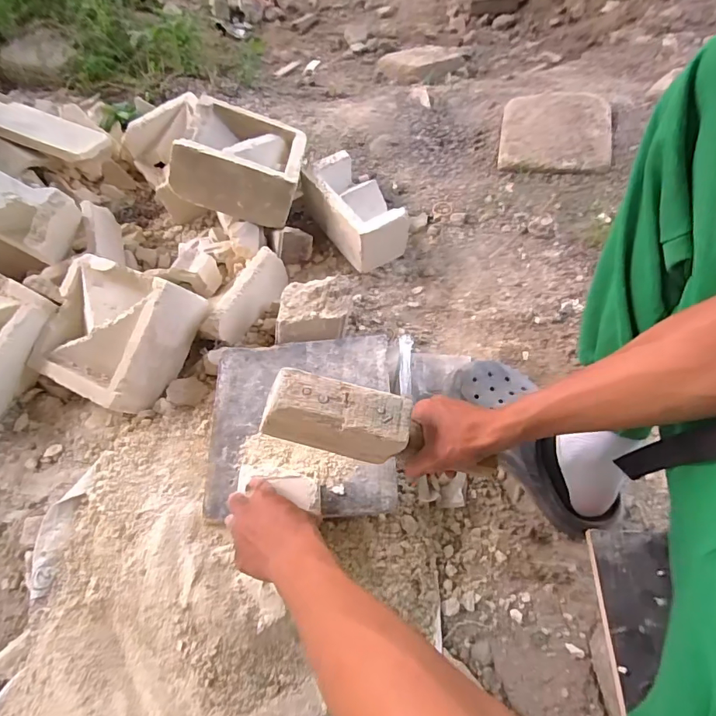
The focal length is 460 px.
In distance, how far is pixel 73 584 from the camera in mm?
565

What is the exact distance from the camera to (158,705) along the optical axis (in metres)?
0.48

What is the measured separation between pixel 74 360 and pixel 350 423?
0.50 meters

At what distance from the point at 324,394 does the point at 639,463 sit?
30.6cm

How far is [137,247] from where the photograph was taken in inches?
33.72

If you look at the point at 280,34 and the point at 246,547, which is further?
the point at 280,34

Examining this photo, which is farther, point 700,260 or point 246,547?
point 246,547

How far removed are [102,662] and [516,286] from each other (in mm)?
769

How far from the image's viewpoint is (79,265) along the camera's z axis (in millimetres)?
696

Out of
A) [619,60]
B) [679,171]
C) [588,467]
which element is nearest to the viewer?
[679,171]

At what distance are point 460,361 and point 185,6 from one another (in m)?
1.64

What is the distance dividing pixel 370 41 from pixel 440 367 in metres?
1.36

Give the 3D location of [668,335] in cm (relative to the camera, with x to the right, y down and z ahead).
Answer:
(23.0, -1.6, 34.1)

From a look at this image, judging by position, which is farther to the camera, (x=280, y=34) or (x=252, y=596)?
(x=280, y=34)

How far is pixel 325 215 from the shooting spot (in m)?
0.82

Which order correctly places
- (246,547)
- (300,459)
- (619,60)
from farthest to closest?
(619,60), (300,459), (246,547)

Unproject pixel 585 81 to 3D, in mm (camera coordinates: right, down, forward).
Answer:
(524, -637, 1060)

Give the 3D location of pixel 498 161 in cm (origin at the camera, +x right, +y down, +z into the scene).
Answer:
(27.1, -38.0, 88.9)

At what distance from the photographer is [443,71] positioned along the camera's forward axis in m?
1.34

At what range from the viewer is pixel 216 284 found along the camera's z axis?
0.77 metres

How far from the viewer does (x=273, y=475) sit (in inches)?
21.96

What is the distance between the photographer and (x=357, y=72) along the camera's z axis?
146.7 centimetres

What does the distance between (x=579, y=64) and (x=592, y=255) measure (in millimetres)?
649
